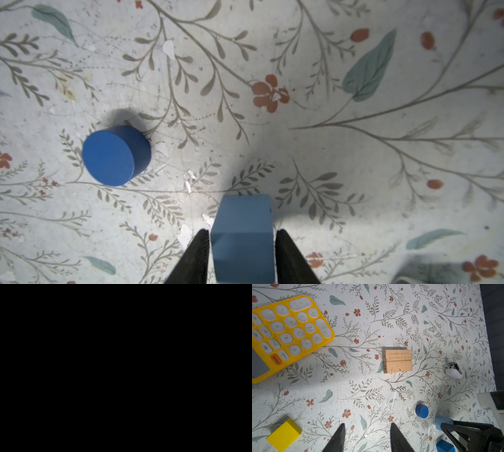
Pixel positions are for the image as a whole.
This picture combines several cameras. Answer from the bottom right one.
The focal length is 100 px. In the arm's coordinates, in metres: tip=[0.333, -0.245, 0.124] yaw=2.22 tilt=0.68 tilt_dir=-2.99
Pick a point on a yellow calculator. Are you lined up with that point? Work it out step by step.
Yellow calculator: at (276, 329)
Going straight down, the gripper lands at: (346, 406)
Error right in the image: about -0.112 m
Error up in the image: about 0.119 m
Image right, in the arm's axes = (cos(yaw), sin(yaw)) = (cos(2.22), sin(2.22)) = (-0.605, 0.797)
Image up, in the arm's axes = (-sin(yaw), cos(yaw)) = (-0.797, -0.605)
Move = error right * image right + error up * image up = -0.112 * (-0.605, 0.797) + 0.119 * (-0.797, -0.605) = (-0.027, -0.161) m
Goal = tip + move = (0.333, -0.245) + (-0.027, -0.161) = (0.306, -0.406) m
Distance to move = sqrt((-0.027)^2 + (-0.161)^2) = 0.163 m
Lined up (within 0.02 m)? 0.163 >= 0.02, so no
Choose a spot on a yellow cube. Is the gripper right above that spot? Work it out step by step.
Yellow cube: at (284, 435)
Going straight down, the gripper lands at: (346, 406)
Error right in the image: about -0.093 m
Error up in the image: about -0.028 m
Image right, in the arm's axes = (cos(yaw), sin(yaw)) = (cos(2.22), sin(2.22)) = (-0.605, 0.797)
Image up, in the arm's axes = (-sin(yaw), cos(yaw)) = (-0.797, -0.605)
Move = error right * image right + error up * image up = -0.093 * (-0.605, 0.797) + (-0.028) * (-0.797, -0.605) = (0.079, -0.057) m
Goal = tip + move = (0.333, -0.245) + (0.079, -0.057) = (0.412, -0.302) m
Distance to move = sqrt(0.079^2 + (-0.057)^2) = 0.097 m
Lined up (within 0.02 m)? 0.097 >= 0.02, so no
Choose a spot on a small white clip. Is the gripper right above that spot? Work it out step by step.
Small white clip: at (454, 372)
Going straight down, the gripper lands at: (346, 406)
Error right in the image: about 0.310 m
Error up in the image: about 0.073 m
Image right, in the arm's axes = (cos(yaw), sin(yaw)) = (cos(2.22), sin(2.22)) = (-0.605, 0.797)
Image up, in the arm's axes = (-sin(yaw), cos(yaw)) = (-0.797, -0.605)
Move = error right * image right + error up * image up = 0.310 * (-0.605, 0.797) + 0.073 * (-0.797, -0.605) = (-0.246, 0.203) m
Goal = tip + move = (0.333, -0.245) + (-0.246, 0.203) = (0.087, -0.042) m
Distance to move = sqrt((-0.246)^2 + 0.203^2) = 0.319 m
Lined up (within 0.02 m)? 0.319 >= 0.02, so no
